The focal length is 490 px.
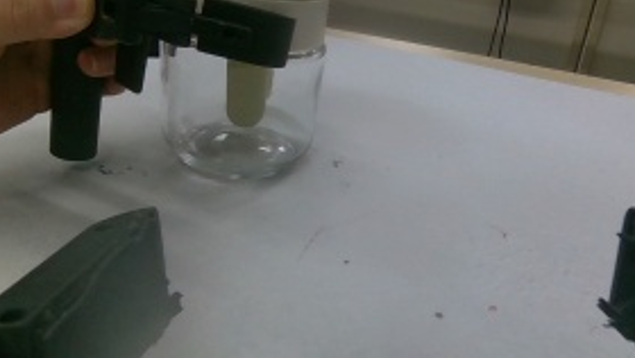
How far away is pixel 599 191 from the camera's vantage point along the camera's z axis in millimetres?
257

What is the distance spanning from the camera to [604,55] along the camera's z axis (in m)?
1.328

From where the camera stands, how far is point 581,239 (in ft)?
0.730

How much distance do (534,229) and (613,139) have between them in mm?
132

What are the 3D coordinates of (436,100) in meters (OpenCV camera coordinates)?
(0.090, -0.059, 0.368)

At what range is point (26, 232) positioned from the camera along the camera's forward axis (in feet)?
0.771

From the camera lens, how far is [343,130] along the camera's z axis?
32.6 cm

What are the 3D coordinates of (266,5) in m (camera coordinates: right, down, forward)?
(-0.022, -0.077, 0.222)

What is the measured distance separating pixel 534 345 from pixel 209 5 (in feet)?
0.603

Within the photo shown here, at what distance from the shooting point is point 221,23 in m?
0.207

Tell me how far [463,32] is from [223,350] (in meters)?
1.478

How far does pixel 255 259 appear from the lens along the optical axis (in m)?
0.216

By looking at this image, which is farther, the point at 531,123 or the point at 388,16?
the point at 388,16

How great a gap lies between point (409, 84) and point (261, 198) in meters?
0.193

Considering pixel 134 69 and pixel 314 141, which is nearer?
pixel 134 69

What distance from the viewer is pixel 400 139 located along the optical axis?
1.025ft

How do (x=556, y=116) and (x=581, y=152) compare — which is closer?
(x=581, y=152)

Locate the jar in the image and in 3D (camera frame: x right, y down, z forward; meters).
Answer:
(243, 116), at (-0.035, -0.030, 0.245)
